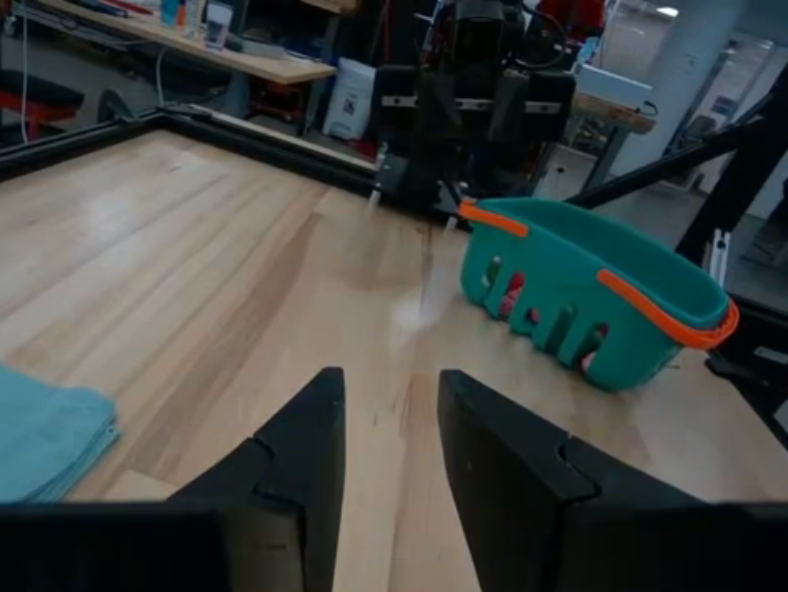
> Tell me how wide the teal tupperware is.
Options: 0.214 meters | 0.107 meters
0.214 meters
> Tell me how far into the scene the teal tupperware sits, measured from the camera.
Options: 0.450 meters | 0.708 meters | 1.112 meters | 0.287 meters
0.450 meters
